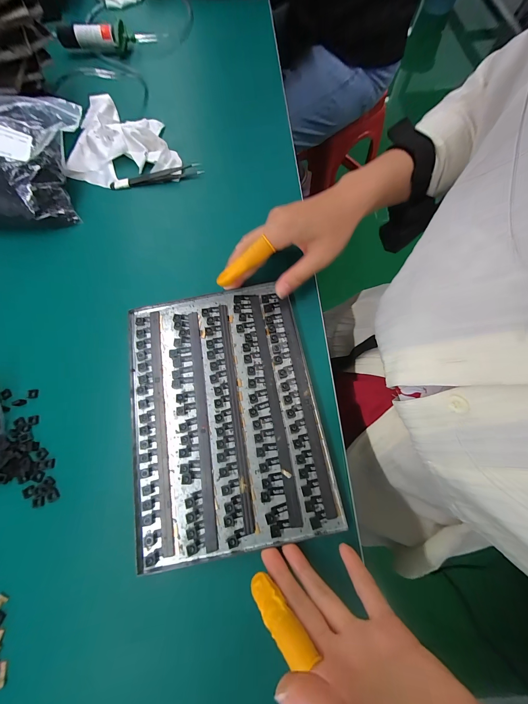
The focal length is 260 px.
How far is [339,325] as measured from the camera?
0.370 m

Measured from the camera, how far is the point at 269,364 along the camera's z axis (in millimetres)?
269

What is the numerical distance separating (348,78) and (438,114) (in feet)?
1.987

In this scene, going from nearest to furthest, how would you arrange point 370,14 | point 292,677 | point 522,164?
point 292,677
point 522,164
point 370,14

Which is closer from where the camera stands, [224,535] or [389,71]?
[224,535]

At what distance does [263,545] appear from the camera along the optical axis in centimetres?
22.1

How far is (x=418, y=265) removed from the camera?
211mm

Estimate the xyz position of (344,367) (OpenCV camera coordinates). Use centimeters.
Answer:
(10.2, 1.9, 33.1)

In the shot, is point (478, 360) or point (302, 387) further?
point (302, 387)

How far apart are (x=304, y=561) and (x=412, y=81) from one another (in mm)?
2942

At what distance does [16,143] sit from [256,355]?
37.2 centimetres

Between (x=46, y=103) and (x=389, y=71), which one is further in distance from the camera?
(x=389, y=71)

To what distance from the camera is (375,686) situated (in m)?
0.142

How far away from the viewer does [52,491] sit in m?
0.241

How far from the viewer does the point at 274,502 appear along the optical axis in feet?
0.764

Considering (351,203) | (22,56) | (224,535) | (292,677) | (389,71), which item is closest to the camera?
(292,677)

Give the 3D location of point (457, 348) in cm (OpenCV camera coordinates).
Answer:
(12.1, -0.2, 16.3)

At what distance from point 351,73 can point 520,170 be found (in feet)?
2.650

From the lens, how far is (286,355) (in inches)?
10.77

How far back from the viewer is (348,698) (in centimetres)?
13.7

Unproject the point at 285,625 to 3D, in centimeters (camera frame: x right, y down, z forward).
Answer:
(1.4, 17.6, 16.7)

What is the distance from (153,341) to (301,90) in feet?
2.595

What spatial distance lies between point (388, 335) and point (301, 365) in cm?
8.6
